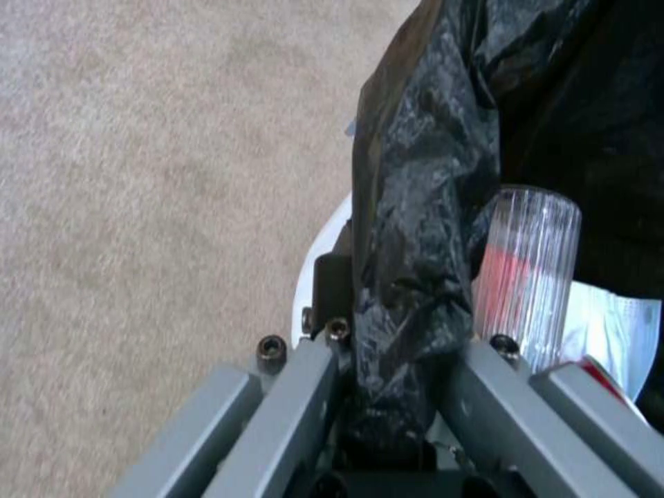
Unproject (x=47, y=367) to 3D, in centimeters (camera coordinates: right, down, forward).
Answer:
(-27.6, 8.7, 32.4)

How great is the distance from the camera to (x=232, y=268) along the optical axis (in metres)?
0.43

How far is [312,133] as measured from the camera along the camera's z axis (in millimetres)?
549

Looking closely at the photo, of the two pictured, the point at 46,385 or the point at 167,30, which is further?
the point at 167,30

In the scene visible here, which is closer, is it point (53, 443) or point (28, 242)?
point (53, 443)

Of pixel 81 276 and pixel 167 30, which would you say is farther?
pixel 167 30

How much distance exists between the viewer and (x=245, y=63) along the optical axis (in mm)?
542

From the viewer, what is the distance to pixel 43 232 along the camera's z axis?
36.0 cm

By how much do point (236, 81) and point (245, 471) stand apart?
20.75 inches

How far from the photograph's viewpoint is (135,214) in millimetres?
403

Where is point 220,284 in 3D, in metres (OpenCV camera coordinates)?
(-0.135, 0.033, 0.414)

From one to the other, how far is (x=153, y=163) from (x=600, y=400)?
0.47 meters

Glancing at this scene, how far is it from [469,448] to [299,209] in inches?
16.50

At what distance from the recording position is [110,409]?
33.2 cm

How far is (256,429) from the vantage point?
0.252 feet

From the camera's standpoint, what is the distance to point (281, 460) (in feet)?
0.24

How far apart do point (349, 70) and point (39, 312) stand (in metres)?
0.55
